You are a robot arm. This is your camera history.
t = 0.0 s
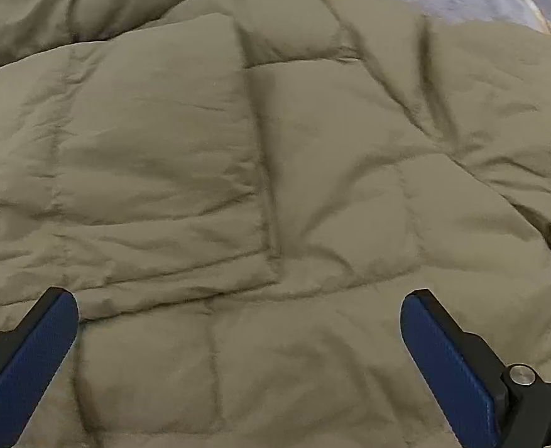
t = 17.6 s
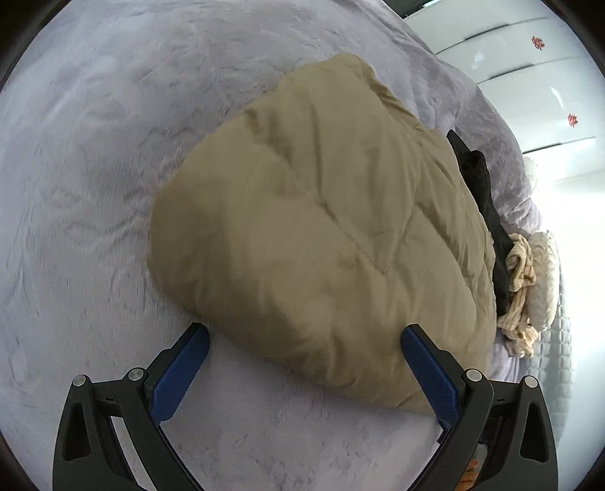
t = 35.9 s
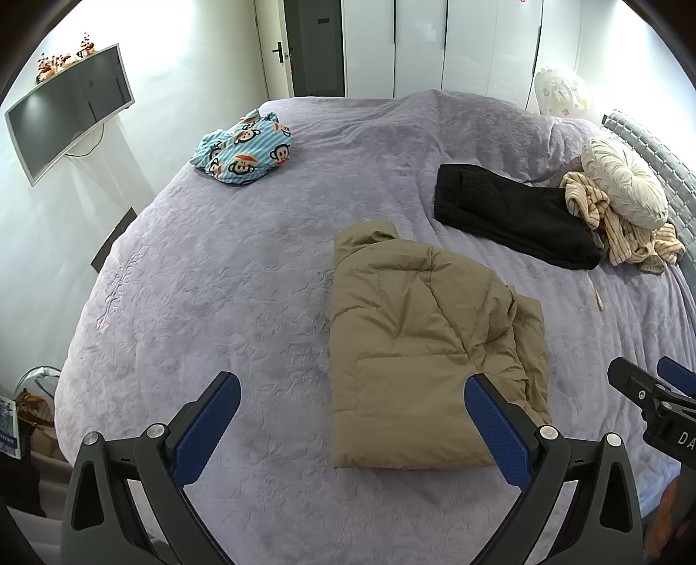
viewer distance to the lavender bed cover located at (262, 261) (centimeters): 48.9
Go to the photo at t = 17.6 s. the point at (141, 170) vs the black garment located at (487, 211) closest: point at (141, 170)
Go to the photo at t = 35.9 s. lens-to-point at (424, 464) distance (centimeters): 23.2
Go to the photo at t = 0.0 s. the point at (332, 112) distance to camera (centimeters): 19.0
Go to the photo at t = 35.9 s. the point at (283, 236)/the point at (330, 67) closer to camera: point at (283, 236)
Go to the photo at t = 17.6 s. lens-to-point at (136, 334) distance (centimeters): 8.0
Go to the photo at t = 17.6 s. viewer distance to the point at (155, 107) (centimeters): 8.9
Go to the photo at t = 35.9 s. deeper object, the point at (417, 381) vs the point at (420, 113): point at (420, 113)
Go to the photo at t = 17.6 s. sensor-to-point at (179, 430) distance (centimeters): 8.1
